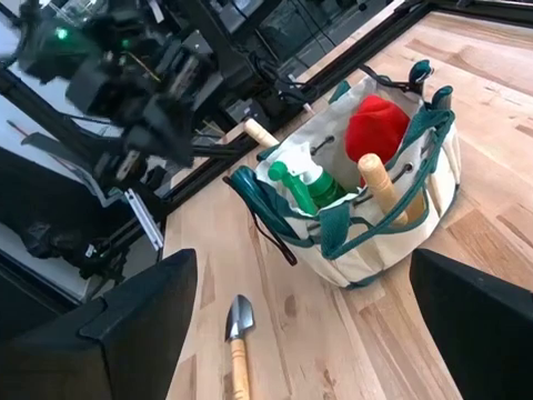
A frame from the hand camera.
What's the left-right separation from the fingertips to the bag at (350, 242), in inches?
1.9in right.
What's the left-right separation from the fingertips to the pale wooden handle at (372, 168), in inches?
2.1in right.
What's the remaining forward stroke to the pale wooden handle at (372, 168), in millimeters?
Looks like 140mm.
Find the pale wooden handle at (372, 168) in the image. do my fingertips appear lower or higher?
The fingertips are lower in the image.
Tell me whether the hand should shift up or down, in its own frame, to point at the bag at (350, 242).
Shift down.
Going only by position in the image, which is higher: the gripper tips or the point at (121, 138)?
The point at (121, 138) is higher in the image.
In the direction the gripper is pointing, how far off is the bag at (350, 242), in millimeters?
Around 162mm forward.
